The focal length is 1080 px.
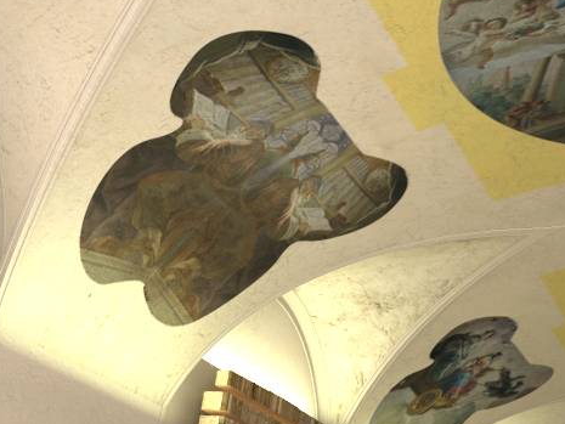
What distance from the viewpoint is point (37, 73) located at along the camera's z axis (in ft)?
31.9

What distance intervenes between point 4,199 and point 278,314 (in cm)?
619

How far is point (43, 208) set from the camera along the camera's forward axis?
10.1m

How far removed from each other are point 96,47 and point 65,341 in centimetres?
318

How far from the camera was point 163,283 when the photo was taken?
1176 cm

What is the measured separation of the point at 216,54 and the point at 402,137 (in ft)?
8.84

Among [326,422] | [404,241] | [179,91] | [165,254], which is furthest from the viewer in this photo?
[326,422]

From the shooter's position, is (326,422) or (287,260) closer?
(287,260)

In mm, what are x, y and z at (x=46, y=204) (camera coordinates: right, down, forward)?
(-2188, -63, 10077)

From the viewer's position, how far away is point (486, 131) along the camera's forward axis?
1181 centimetres

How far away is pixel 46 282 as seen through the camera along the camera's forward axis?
10496 millimetres

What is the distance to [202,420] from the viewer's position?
1281 cm

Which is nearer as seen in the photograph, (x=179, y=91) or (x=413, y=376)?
(x=179, y=91)

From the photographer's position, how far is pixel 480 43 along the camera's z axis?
10.4 metres

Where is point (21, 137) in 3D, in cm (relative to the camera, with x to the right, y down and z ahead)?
(-239, -67, 1000)

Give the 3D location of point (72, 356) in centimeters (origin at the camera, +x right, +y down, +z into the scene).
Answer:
(-217, 149, 1108)

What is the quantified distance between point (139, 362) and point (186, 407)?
146 cm

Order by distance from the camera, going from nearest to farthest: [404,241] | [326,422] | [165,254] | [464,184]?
[165,254], [464,184], [404,241], [326,422]

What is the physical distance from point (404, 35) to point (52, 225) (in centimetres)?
375

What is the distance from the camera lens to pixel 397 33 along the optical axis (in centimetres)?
1019

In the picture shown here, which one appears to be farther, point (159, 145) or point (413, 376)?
point (413, 376)

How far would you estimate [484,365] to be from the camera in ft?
57.8

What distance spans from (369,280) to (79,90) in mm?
6691
